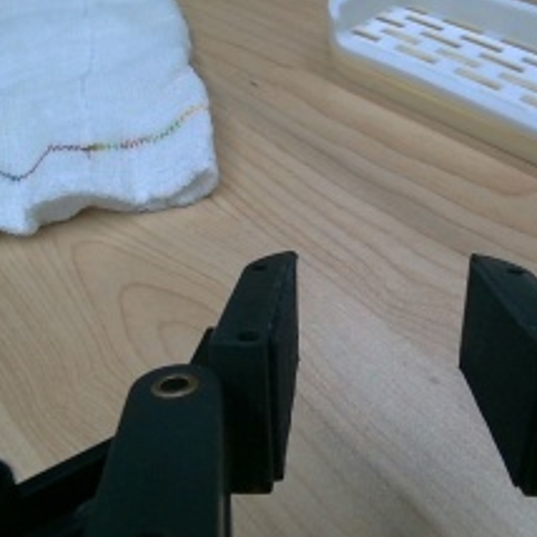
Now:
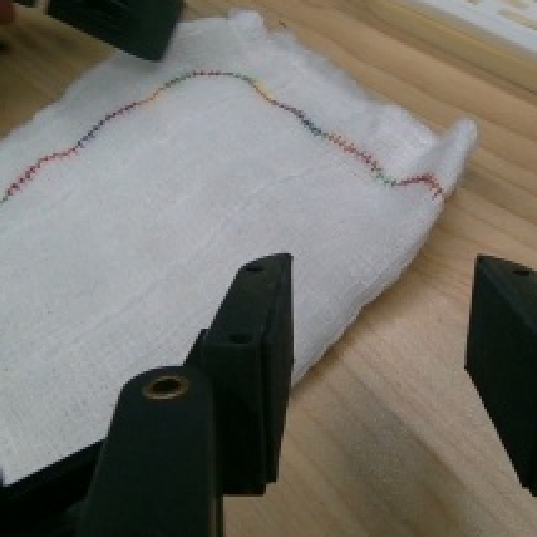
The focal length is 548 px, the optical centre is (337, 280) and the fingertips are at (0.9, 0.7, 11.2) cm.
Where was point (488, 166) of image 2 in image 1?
[448, 215]
